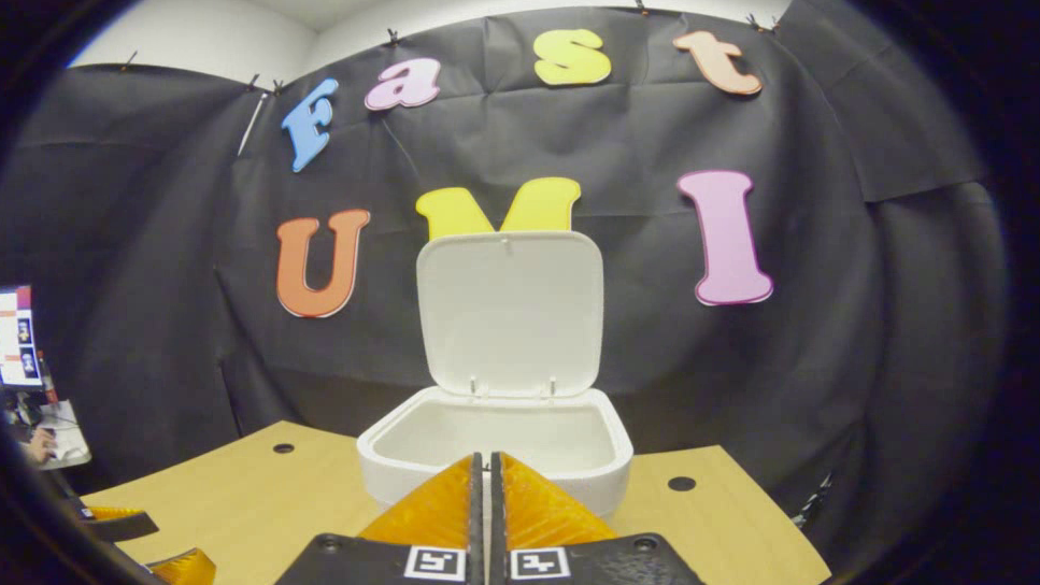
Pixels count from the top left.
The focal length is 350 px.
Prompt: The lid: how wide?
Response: 19.6 centimetres.

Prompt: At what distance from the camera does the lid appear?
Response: 35.6 centimetres.

